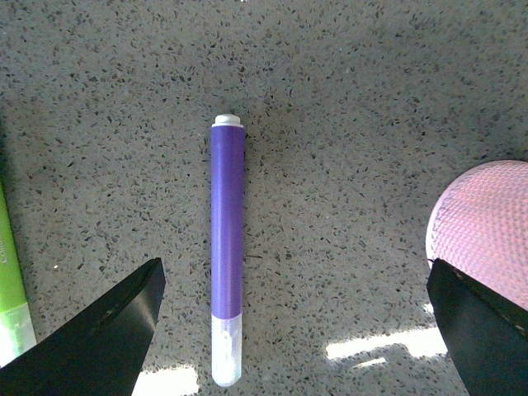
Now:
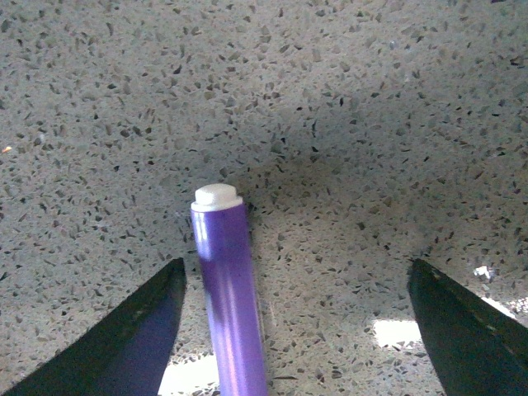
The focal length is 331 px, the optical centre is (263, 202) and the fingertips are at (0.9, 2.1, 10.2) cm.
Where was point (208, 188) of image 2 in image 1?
[224, 114]
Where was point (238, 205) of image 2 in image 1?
[241, 127]
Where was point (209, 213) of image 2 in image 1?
[223, 127]
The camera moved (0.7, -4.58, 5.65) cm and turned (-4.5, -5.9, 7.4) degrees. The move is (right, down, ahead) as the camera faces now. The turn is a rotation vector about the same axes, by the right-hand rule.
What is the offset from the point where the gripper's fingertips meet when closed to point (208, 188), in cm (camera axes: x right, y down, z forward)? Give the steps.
Match in image 1: (224, 114)
Lens distortion: small
With the camera's turn undone = (224, 114) rotated by (4.5, 5.9, -7.4) degrees = (245, 90)
Disparity in y = 90 - 188 = -98 px
Pixels from centre = 90 - 202 = -112 px
Depth = (focal length * move down - pixels from centre * move ahead) / disparity = (331 * (-4.58) - (-112) * 5.65) / (-98) = (-1515.98 - (-632.8)) / (-98) = -883.18 / (-98) = 9.0 cm
Right of the camera = (x - centre x) * depth / focal length = (208 - 263) * 9.0 / 331 = -1.5 cm
Down from the camera = (y - centre y) * depth / focal length = (188 - 202) * 9.0 / 331 = -0.4 cm
Offset = (right, down, depth) - fingertips = (-1.5, -0.4, 9.0) - (0.9, 2.1, 10.2) = (-2.4, -2.5, -1.2) cm
Between the fingers? no
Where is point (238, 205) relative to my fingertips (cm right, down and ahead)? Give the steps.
Match in image 1: (241, 127)
Lens distortion: small
With the camera's turn undone = (241, 127) rotated by (4.5, 5.9, -7.4) degrees = (264, 101)
Disparity in y = 101 - 205 = -104 px
Pixels from centre = 101 - 202 = -101 px
Depth = (focal length * move down - pixels from centre * move ahead) / disparity = (331 * (-4.58) - (-101) * 5.65) / (-104) = (-1515.98 - (-570.65)) / (-104) = -945.33 / (-104) = 9.1 cm
Right of the camera = (x - centre x) * depth / focal length = (238 - 263) * 9.1 / 331 = -0.7 cm
Down from the camera = (y - centre y) * depth / focal length = (205 - 202) * 9.1 / 331 = 0.1 cm
Offset = (right, down, depth) - fingertips = (-0.7, 0.1, 9.1) - (0.9, 2.1, 10.2) = (-1.6, -2.0, -1.1) cm
Between the fingers? no
